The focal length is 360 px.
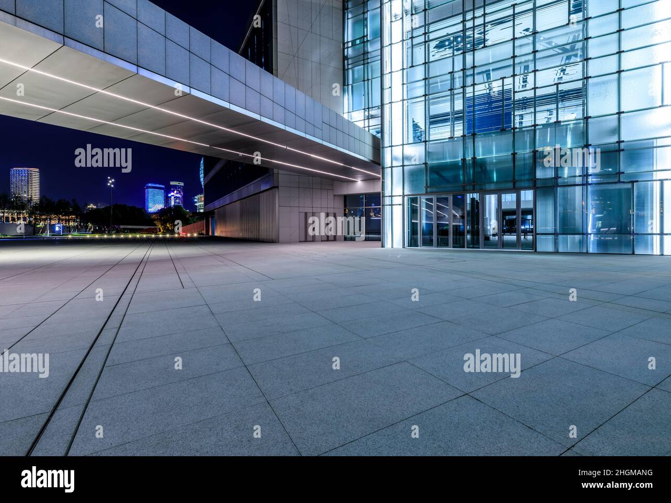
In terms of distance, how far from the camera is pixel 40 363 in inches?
179

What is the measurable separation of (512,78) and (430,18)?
331 inches

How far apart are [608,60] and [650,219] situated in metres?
9.63

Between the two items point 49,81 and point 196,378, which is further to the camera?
point 49,81

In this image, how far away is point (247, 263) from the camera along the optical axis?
1650 centimetres

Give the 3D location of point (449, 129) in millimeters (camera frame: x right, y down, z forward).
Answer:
(8272, -8867, 25996)

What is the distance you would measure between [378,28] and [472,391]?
134 ft

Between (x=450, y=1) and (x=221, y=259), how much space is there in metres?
24.9

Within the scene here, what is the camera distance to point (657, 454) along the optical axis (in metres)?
2.67

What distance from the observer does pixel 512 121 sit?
23.6 metres

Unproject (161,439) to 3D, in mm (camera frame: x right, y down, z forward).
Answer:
(-1393, 1505, 2893)

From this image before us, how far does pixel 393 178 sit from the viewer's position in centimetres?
2837

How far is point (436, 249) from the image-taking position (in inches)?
992

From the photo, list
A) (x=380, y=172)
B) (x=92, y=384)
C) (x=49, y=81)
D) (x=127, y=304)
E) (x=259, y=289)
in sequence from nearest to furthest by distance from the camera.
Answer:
(x=92, y=384) < (x=127, y=304) < (x=259, y=289) < (x=49, y=81) < (x=380, y=172)

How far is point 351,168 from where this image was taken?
1300 inches

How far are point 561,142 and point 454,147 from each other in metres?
6.54

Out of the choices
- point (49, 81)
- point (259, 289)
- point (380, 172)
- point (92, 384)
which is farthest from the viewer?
point (380, 172)

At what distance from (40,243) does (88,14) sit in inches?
1353

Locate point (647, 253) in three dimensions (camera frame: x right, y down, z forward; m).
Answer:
(17.62, 0.13, 20.26)

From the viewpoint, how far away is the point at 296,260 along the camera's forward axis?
18.0 meters

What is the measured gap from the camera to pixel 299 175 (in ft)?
124

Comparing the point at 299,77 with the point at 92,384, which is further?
the point at 299,77
